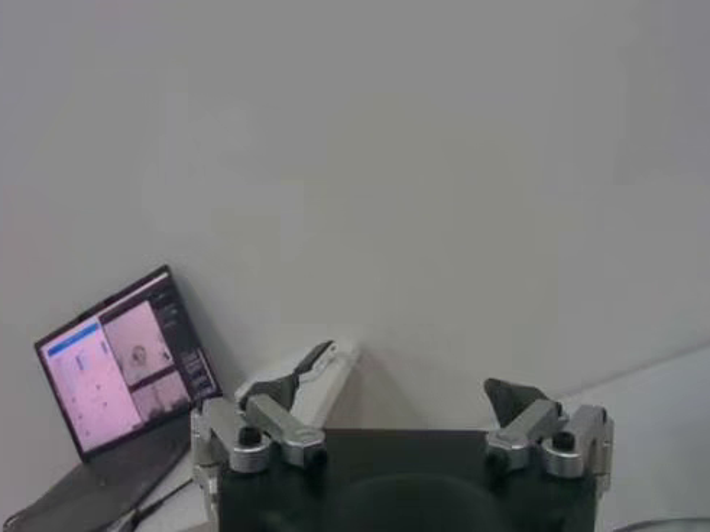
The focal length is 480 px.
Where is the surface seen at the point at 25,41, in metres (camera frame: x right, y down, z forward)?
(-0.562, -0.383, 0.836)

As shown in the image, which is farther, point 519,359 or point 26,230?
point 26,230

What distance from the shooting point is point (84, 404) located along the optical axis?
929 millimetres

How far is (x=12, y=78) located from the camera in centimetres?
86.1

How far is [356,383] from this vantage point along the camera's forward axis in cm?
77.7

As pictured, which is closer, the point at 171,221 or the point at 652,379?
the point at 652,379

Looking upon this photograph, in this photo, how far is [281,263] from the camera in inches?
30.44

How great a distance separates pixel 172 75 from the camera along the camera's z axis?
2.509ft

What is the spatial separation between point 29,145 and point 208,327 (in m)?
0.465

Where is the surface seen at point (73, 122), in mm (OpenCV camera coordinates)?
(-486, -248, 841)

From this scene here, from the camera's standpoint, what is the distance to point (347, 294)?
2.457 ft

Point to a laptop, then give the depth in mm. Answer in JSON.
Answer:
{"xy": [114, 380], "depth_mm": 894}

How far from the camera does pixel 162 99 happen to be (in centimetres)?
77.8

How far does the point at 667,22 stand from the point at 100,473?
1.043m

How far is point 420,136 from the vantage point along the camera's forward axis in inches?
26.17

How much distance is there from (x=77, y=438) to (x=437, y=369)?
2.400 ft

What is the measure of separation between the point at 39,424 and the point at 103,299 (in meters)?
0.359

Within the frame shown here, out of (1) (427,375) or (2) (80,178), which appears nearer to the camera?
(1) (427,375)
